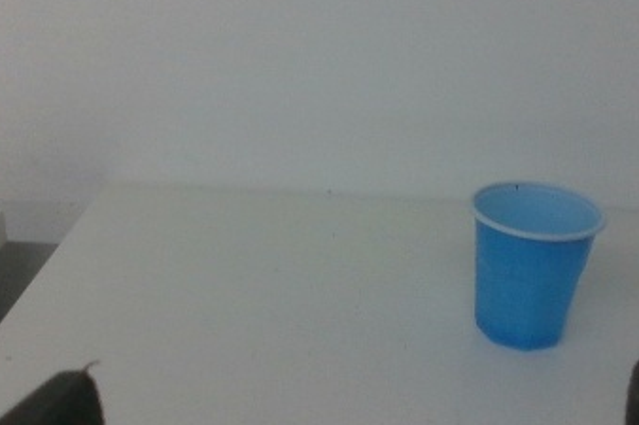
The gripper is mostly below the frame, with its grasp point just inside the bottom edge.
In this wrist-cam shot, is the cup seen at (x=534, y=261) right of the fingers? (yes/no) yes
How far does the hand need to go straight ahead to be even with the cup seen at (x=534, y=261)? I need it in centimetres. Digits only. 29.8
